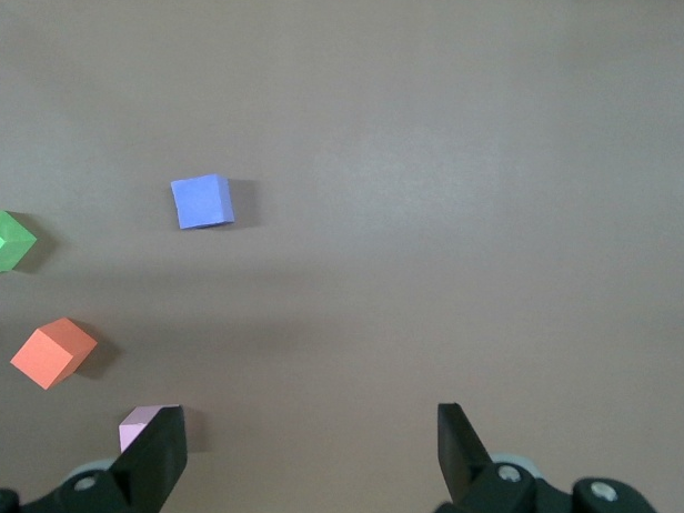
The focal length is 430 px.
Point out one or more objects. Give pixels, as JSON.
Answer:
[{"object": "pink block", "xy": [131, 429]}]

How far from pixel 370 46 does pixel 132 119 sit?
347mm

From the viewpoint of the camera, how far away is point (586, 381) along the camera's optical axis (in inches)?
25.03

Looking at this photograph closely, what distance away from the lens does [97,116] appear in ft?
1.950

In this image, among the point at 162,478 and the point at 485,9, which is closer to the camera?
the point at 162,478

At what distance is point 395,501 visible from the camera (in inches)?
25.48

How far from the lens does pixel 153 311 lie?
0.619 m

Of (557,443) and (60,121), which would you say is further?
(557,443)

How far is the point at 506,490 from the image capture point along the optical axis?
0.098m

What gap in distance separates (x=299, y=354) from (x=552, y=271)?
1.270ft

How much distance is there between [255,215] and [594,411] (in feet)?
1.900

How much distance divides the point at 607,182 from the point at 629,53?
0.592 feet

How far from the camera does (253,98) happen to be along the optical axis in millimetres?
595

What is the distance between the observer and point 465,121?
60.2 centimetres

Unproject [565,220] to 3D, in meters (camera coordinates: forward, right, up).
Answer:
(0.615, 0.322, 0.052)

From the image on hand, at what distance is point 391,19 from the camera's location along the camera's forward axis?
0.589 metres

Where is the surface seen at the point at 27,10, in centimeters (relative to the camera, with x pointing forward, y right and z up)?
(58.2, -43.1, 33.7)

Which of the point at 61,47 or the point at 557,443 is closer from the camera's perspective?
the point at 61,47
